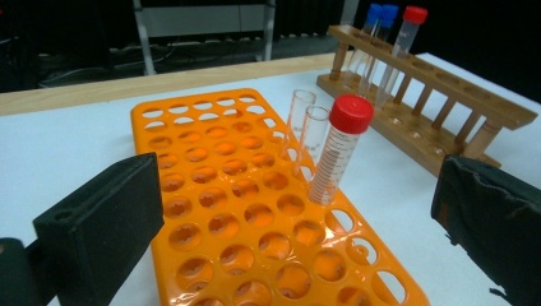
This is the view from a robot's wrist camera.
[request] What's the camera depth reading for the rack near [217, 191]?
[a] 0.371 meters
[b] 0.184 meters
[reply] b
[request] What's the camera depth reading for the point at [166, 199]?
[a] 0.173 meters
[b] 0.110 meters
[c] 0.071 meters
[d] 0.270 meters
[reply] a
[request] What's the camera depth reading for the point at [248, 134]?
[a] 0.138 meters
[b] 0.232 meters
[reply] b
[request] What's the camera depth reading for the red-capped tube near [338, 148]?
[a] 0.040 meters
[b] 0.151 meters
[c] 0.078 meters
[reply] b
[request] What's the camera depth reading for the point at [180, 200]?
[a] 0.176 meters
[b] 0.094 meters
[reply] a
[request] What's the camera depth reading for the point at [50, 50]?
[a] 2.271 meters
[b] 1.069 meters
[c] 1.559 meters
[reply] c
[request] Depth of the point at [462, 37] from the viewer?
[a] 5.495 meters
[b] 3.051 meters
[c] 1.694 meters
[d] 0.941 meters
[reply] d
[request] does the point at [422, 42] sit further than 1.8 meters away from the lens
[a] Yes
[b] No
[reply] b
